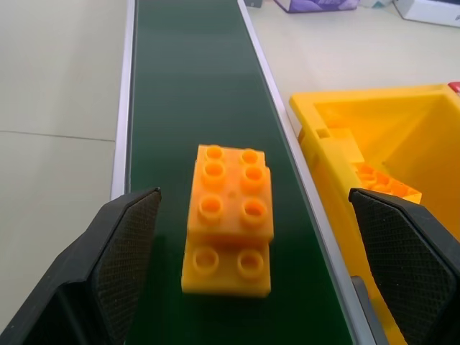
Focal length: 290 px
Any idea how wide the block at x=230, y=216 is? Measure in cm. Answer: Close to 2.9 centimetres.
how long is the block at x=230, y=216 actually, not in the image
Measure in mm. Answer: Roughly 56 millimetres at its longest.
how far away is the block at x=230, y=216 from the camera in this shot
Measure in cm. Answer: 9.9 centimetres or so.
